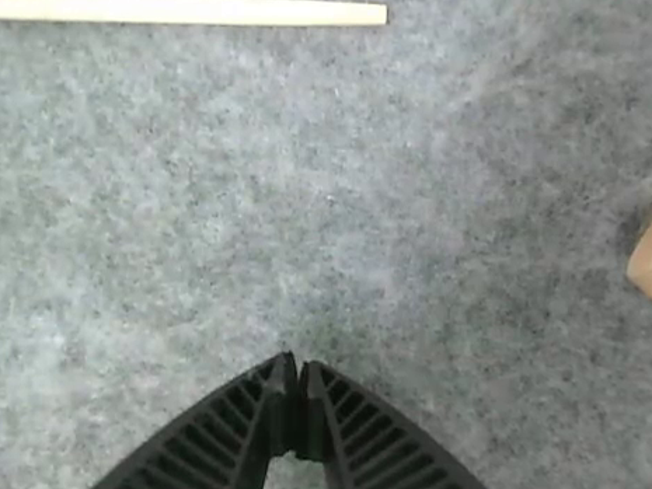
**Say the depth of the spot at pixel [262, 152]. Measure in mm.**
145 mm.

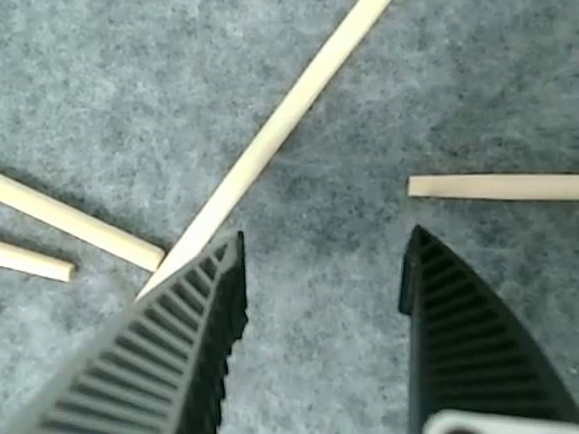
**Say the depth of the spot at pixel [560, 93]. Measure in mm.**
130 mm.

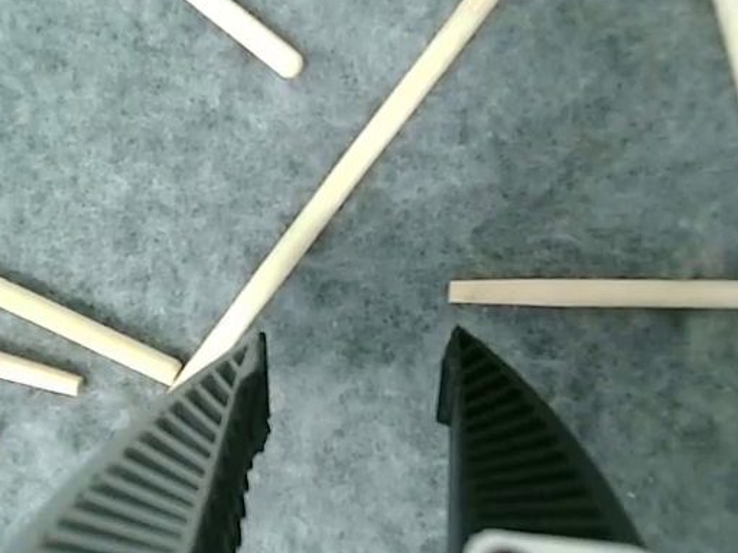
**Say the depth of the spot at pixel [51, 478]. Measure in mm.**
147 mm.

